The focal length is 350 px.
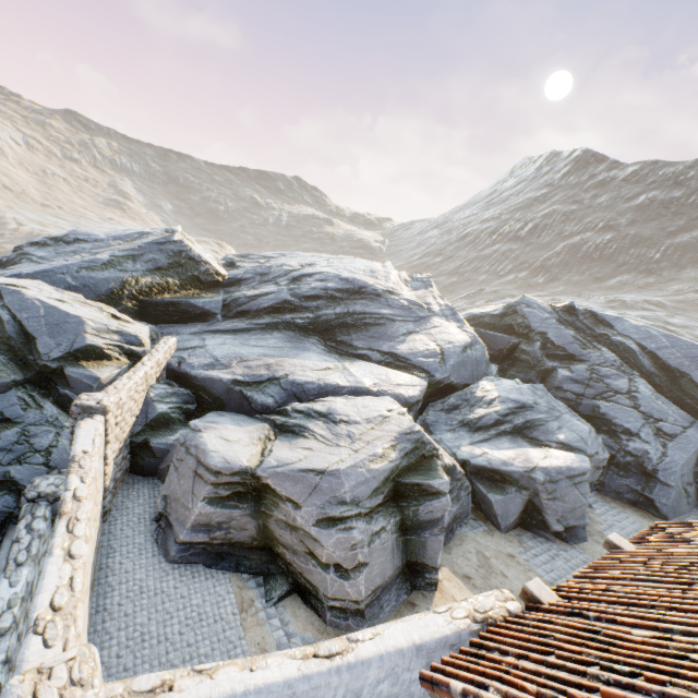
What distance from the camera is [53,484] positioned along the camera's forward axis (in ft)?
26.1

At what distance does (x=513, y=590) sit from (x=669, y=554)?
4.37 meters

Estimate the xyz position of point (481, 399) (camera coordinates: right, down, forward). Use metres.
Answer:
(5.77, 2.21, 15.19)

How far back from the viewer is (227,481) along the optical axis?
8.04 metres

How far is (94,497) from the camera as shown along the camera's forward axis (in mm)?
6367

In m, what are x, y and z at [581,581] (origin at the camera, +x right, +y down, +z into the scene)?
(3.96, 3.96, 5.93)

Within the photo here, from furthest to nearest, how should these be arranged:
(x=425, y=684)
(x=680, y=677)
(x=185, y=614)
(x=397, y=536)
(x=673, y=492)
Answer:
(x=673, y=492) > (x=397, y=536) > (x=185, y=614) > (x=425, y=684) > (x=680, y=677)

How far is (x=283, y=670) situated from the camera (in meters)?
3.96

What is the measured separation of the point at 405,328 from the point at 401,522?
10.3m

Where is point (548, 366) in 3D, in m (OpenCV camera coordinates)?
(10.56, 0.95, 18.52)

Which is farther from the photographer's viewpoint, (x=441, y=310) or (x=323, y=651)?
(x=441, y=310)

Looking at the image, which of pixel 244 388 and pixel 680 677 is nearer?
pixel 680 677

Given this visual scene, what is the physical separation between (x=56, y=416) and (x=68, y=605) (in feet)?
23.4

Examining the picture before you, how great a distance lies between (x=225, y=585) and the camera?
7.80 meters

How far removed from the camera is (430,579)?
8.75 m

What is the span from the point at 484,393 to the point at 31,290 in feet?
56.1

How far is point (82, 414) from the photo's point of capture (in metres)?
7.61

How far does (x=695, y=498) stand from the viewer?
15602 mm

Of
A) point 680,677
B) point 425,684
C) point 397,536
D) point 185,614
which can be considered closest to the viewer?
point 680,677

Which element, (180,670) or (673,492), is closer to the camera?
(180,670)

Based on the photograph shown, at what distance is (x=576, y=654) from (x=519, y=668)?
650mm

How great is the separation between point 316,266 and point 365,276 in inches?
112

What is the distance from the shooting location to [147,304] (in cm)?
1538
